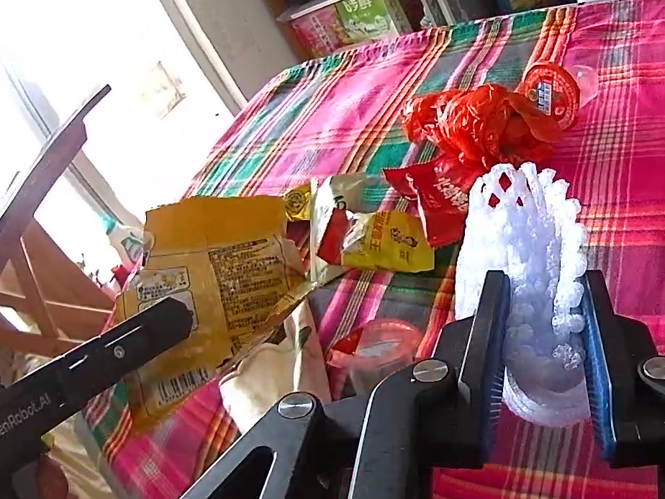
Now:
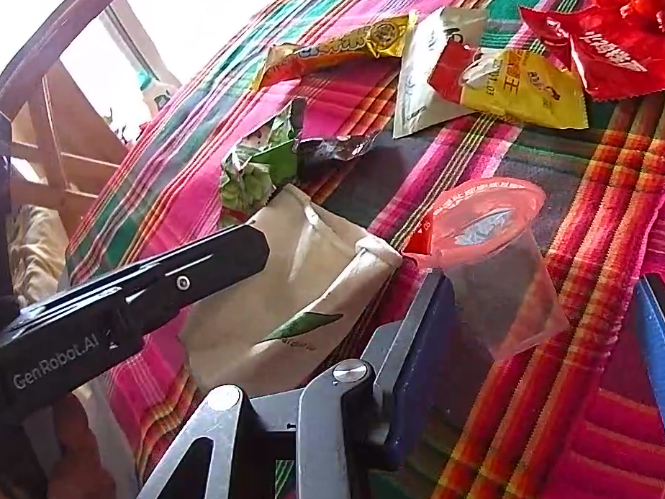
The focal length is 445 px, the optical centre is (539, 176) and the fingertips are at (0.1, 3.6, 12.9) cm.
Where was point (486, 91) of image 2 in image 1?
[359, 254]
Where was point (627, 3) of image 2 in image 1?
[461, 152]
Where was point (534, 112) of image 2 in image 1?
[394, 264]
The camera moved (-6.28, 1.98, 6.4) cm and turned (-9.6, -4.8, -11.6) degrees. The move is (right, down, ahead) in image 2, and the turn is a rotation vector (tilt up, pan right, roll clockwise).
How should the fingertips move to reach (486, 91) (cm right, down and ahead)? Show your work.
In image 1: (359, 254)
Lens distortion: too large to triangulate
Depth by eye: about 17.8 cm
Right of the camera = (x - centre x) * depth / focal length = (486 - 539) * 17.8 / 445 = -2.1 cm
Down from the camera = (y - centre y) * depth / focal length = (91 - 176) * 17.8 / 445 = -3.4 cm
Offset = (right, down, depth) - fingertips = (-2.1, -3.4, 17.8) - (0.1, 3.6, 12.9) = (-2.2, -7.0, 4.9) cm
Would closing now pinch that exact spot? no
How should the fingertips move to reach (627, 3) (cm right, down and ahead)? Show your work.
In image 1: (461, 152)
Lens distortion: large, but it mostly cancels out here
Corrected for the turn = (461, 152) rotated by (9.6, 4.8, 11.6) degrees = (511, 65)
Disparity in x = 511 - 627 = -116 px
Pixels from centre = 511 - 539 = -28 px
Depth = (focal length * move right - pixels from centre * move ahead) / disparity = (445 * (-6.28) - (-28) * 6.4) / (-116) = (-2794.6 - (-179.2)) / (-116) = -2615.4 / (-116) = 22.5 cm
Right of the camera: about 4.8 cm
Down from the camera: about -9.4 cm
Offset = (right, down, depth) - fingertips = (4.8, -9.4, 22.5) - (0.1, 3.6, 12.9) = (4.7, -13.0, 9.6) cm
Would closing now pinch that exact spot? no
